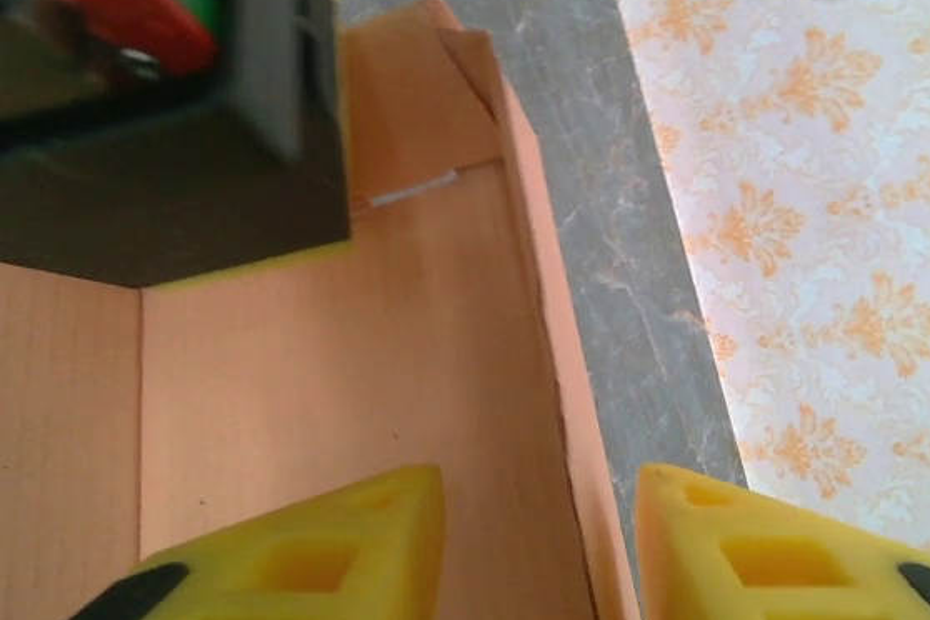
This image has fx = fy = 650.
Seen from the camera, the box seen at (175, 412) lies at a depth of 14cm.
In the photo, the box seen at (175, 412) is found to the left of the gripper.
